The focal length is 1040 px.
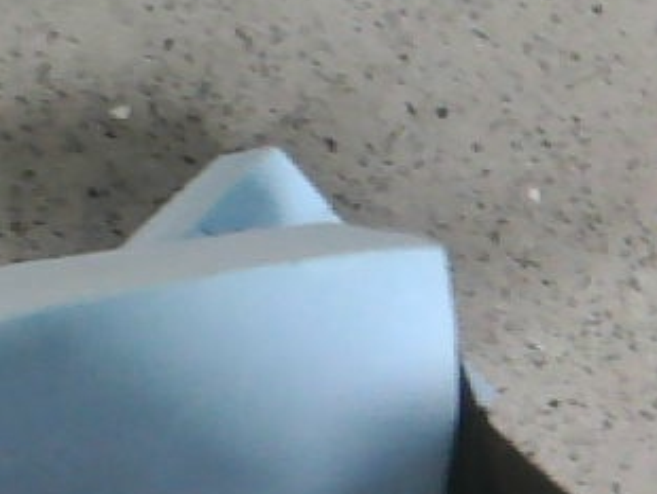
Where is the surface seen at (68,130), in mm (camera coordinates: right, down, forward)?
(-56, -25, 221)

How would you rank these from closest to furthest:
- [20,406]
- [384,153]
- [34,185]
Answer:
1. [20,406]
2. [34,185]
3. [384,153]

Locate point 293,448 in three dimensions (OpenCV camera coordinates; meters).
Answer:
(-0.004, 0.020, 0.104)

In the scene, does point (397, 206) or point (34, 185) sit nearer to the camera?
point (34, 185)

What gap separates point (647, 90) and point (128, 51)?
12.2 cm

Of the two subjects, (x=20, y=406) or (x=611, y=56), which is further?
(x=611, y=56)

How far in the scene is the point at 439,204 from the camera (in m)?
0.243

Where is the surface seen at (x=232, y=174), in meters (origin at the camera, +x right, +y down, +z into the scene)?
(-0.017, -0.013, 0.182)

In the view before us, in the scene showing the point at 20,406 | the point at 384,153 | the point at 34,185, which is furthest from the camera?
the point at 384,153

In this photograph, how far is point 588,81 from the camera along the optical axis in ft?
0.824

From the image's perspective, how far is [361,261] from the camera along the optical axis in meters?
0.103

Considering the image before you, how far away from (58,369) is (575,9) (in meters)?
0.187

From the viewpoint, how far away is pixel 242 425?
0.102m

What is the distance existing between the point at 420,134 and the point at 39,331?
0.520ft

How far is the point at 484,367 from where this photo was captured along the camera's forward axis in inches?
9.76

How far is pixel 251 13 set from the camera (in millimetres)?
230

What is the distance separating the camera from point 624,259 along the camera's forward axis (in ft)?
0.838

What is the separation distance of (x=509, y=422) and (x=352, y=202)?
64 millimetres

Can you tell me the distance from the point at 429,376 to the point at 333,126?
5.27 inches

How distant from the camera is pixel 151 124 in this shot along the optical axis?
0.739ft

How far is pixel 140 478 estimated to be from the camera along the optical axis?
10.0cm

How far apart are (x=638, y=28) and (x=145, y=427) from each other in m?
0.192

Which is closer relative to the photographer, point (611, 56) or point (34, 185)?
point (34, 185)
